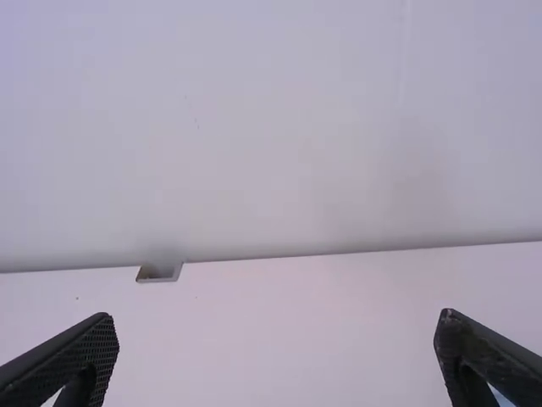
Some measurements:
When the surface at <418, 218> and the surface at <439, 120> are compared by distance to the camera, the closer is the surface at <439, 120>.
Out of the surface at <510, 390> and the surface at <240, 119>, the one further from the camera is the surface at <240, 119>.
From the look of it, the surface at <209, 369> is thirty-six centimetres from the camera.
Going straight from the surface at <418, 218> to the surface at <510, 390> covers thirty-eight centimetres.
In this photo, of the surface at <329, 153> and the surface at <200, 22>, the more distant one is the surface at <329, 153>.
The distance of the surface at <439, 120> from the surface at <200, 22> is about twenty-five centimetres.
